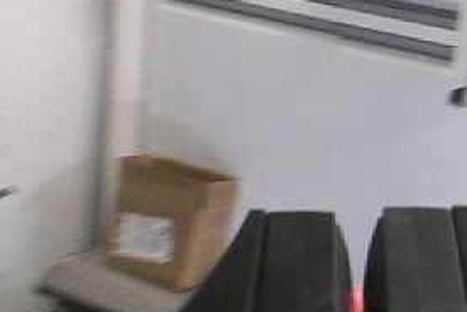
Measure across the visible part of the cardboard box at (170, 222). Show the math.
Real span ~ 23.2 cm
Opposite edges: (159, 284), (182, 163)
Apparent span = sqrt((182 - 159)**2 + (284 - 163)**2) = 123 px
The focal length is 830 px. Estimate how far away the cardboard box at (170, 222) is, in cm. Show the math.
Distance from the camera = focal length * real span / apparent span = 830 * 23.2 / 123 = 156.6 cm
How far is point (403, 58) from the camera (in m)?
1.361
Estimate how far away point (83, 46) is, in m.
1.761
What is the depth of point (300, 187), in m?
1.504
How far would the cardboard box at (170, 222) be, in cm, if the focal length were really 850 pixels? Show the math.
Distance from the camera = focal length * real span / apparent span = 850 * 23.2 / 123 = 160.3 cm
